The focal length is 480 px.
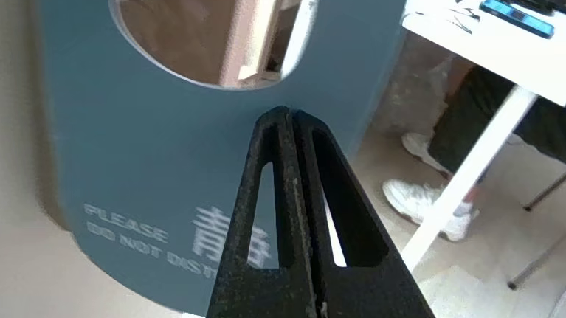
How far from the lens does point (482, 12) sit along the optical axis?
3.051 feet

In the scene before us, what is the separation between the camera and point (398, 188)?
5.126ft

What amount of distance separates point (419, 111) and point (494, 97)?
1.858 ft

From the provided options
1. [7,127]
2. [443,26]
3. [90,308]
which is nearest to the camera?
[7,127]

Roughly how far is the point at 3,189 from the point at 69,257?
6.9 centimetres

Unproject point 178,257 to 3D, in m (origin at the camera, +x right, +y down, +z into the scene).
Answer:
(-0.038, 0.036, 0.173)

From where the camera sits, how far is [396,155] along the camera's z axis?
1751 mm

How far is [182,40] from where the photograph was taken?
0.18 metres

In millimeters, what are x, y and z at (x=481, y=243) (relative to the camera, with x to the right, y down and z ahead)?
(593, 255, 1488)

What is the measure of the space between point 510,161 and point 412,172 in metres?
0.39

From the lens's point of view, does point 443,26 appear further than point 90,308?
Yes

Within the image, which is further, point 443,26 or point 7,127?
point 443,26

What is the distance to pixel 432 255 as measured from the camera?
4.607ft

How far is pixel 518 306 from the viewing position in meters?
1.37

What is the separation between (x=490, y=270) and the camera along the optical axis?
1.42 metres

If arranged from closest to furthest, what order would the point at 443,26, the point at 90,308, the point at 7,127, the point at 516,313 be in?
the point at 7,127 < the point at 90,308 < the point at 443,26 < the point at 516,313

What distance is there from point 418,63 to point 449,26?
767 millimetres

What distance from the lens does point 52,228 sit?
0.23 metres

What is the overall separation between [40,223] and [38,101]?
0.227 feet

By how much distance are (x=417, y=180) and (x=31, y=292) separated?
1.54 m

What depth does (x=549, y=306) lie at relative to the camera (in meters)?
1.40

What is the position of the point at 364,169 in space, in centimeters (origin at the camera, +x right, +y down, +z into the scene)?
(27.4, 3.7, 164.4)
